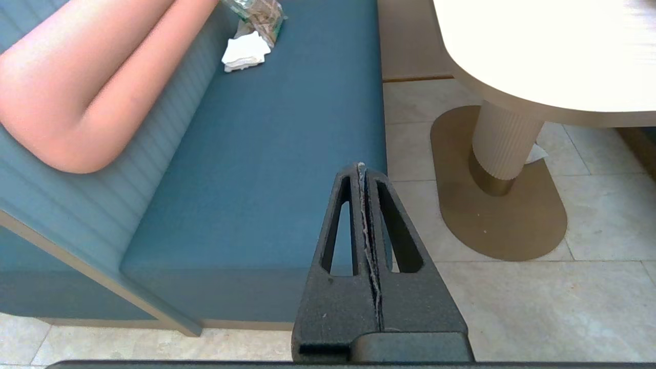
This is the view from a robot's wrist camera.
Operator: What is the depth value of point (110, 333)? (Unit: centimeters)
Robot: 98.7 centimeters
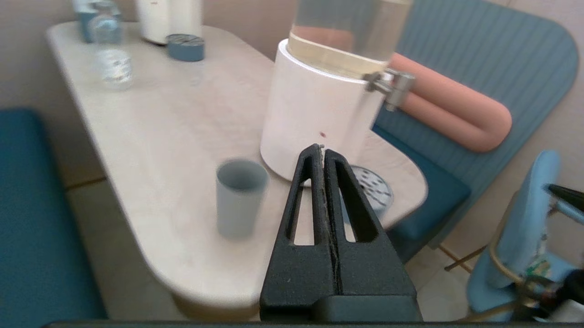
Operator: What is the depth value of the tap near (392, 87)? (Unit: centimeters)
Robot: 47.8 centimeters
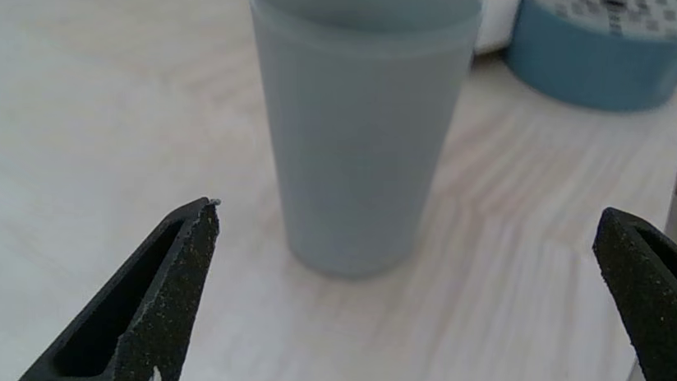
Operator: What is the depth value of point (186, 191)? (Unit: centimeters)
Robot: 30.2 centimeters
